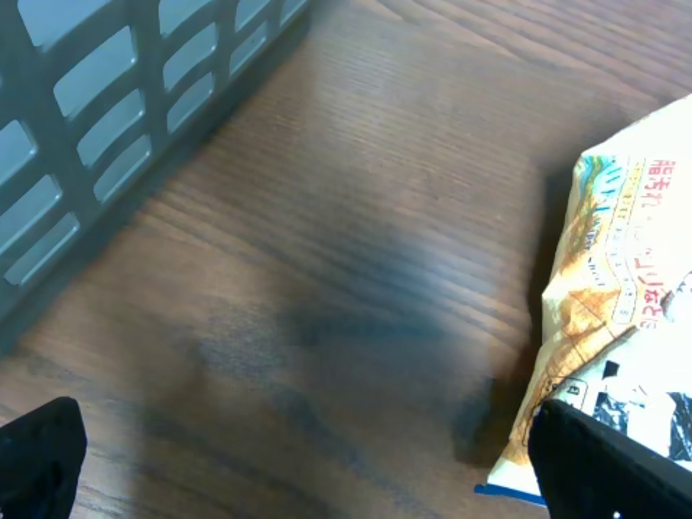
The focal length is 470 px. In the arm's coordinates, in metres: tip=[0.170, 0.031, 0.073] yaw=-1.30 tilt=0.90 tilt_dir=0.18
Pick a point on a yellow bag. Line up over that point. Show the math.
Yellow bag: at (661, 302)
Where the gripper would land: (272, 447)
Offset right in the picture: about 0.128 m
Offset up in the picture: about 0.045 m
Picture right, in the arm's axes = (cos(yaw), sin(yaw)) = (cos(-1.30), sin(-1.30)) = (0.267, -0.964)
Picture up, in the arm's axes = (-sin(yaw), cos(yaw)) = (0.964, 0.267)
Move = offset right * picture right + offset up * picture up = 0.128 * (0.267, -0.964) + 0.045 * (0.964, 0.267) = (0.078, -0.111) m
New position = tip + move = (0.170, 0.031) + (0.078, -0.111) = (0.248, -0.080) m
Distance to move = sqrt(0.078^2 + (-0.111)^2) = 0.136 m
Lined up already (within 0.02 m)? 0.136 >= 0.02, so no
